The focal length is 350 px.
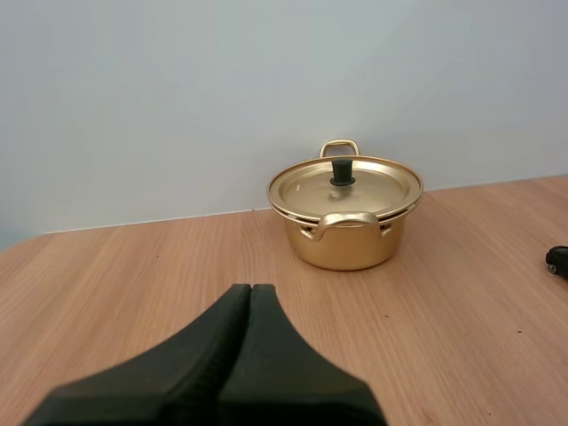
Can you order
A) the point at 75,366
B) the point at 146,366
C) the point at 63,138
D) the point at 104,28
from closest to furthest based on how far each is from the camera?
the point at 146,366
the point at 75,366
the point at 104,28
the point at 63,138

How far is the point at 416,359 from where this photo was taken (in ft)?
0.862

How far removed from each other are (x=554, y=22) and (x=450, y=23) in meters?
0.133

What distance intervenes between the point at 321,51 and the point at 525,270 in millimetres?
329

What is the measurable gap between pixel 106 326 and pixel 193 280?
0.092 m

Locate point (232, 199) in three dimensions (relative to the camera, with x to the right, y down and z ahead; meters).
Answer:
(-0.084, -0.019, 0.500)

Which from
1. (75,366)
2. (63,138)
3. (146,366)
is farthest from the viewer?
(63,138)

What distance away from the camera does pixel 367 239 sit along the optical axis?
32.7 centimetres

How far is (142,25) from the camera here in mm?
387

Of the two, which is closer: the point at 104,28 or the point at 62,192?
the point at 104,28

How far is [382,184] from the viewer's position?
0.377m

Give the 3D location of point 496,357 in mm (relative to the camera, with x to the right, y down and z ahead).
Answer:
(156, 110, 258)

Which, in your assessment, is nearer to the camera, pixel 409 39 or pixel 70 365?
pixel 70 365

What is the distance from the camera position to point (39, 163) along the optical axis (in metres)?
0.453

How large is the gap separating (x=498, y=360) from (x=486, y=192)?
0.307 meters

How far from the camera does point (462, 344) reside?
271mm

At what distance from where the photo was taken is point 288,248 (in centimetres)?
41.4

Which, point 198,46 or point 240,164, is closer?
point 198,46

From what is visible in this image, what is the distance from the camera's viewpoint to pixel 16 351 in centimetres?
30.5

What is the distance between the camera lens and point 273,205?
35.5cm

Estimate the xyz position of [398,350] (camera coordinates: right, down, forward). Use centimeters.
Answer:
(8.5, 11.0, 27.2)

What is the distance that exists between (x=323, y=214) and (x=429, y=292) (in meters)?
0.125

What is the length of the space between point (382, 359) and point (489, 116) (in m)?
0.382
